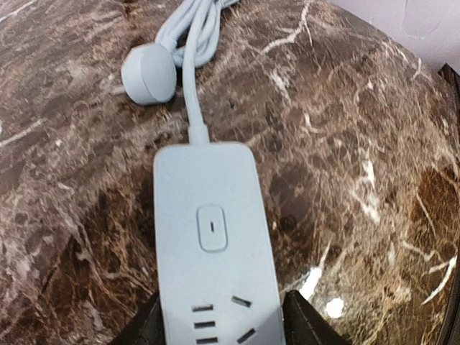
tool tip to the light blue power strip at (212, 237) (centimetres) = 3.1
